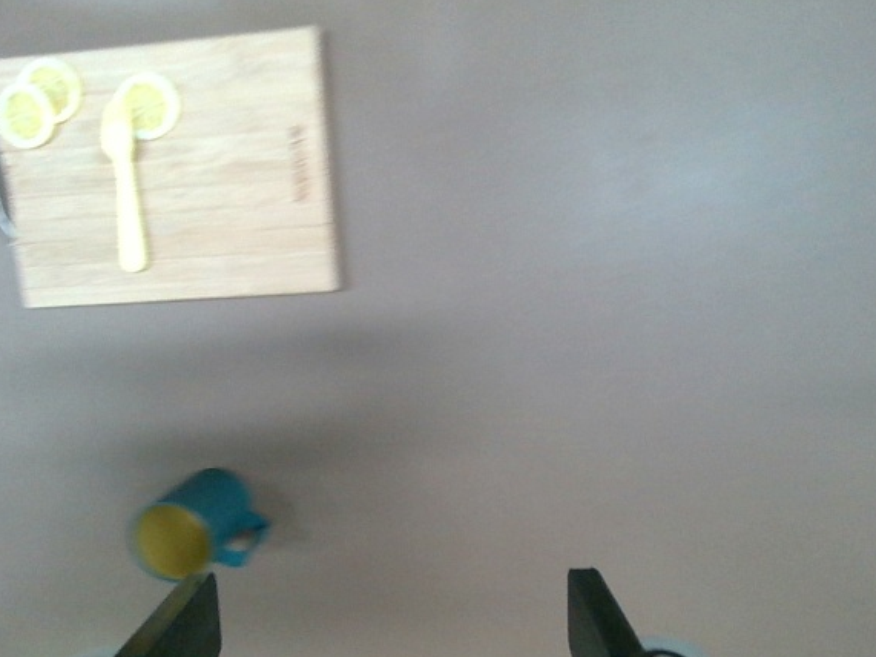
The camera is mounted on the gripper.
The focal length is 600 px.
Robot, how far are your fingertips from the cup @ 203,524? 17.1 in.
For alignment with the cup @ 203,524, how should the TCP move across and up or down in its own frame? 7.8 in to the left, 5.2 in down.
